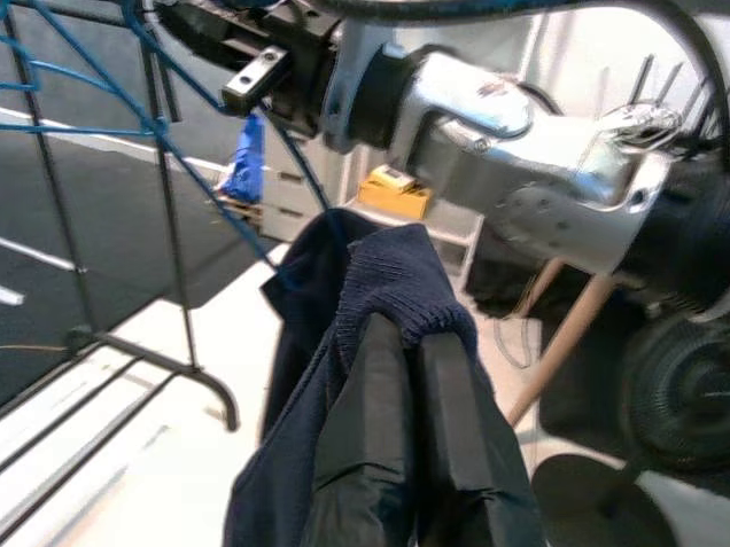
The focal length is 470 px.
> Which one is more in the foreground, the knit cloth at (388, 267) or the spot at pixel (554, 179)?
knit cloth at (388, 267)
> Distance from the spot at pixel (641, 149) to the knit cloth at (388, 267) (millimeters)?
165
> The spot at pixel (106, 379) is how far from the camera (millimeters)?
1064
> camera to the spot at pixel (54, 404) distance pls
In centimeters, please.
100.6
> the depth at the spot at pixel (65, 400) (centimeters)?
101.6
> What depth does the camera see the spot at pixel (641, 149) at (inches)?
8.2
